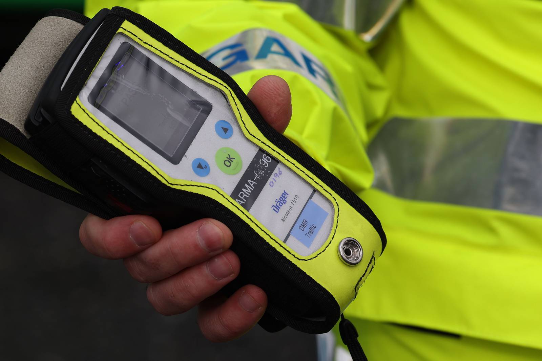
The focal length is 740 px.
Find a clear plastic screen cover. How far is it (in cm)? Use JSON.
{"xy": [202, 141], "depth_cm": 39.2}
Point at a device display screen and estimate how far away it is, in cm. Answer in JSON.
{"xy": [150, 103], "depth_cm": 39.1}
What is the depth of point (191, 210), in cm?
38.3
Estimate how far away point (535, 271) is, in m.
0.423
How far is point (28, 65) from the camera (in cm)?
39.1
